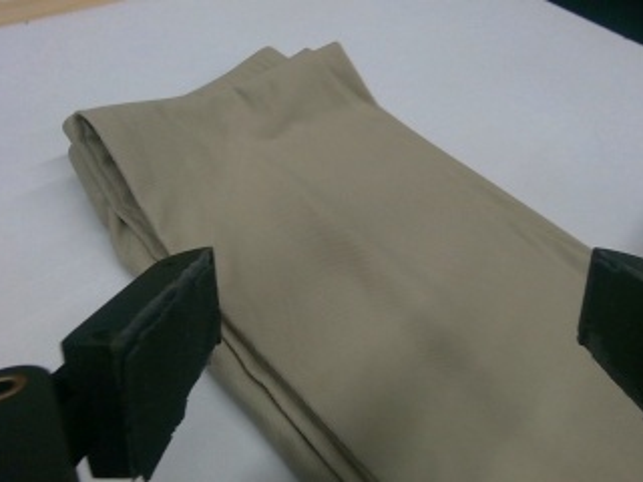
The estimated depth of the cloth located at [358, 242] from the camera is 19cm.
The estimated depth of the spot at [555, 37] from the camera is 36cm.
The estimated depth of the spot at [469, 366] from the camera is 16cm.
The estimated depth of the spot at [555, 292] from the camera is 18cm.
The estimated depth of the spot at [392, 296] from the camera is 18cm.
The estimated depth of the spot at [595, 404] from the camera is 15cm.
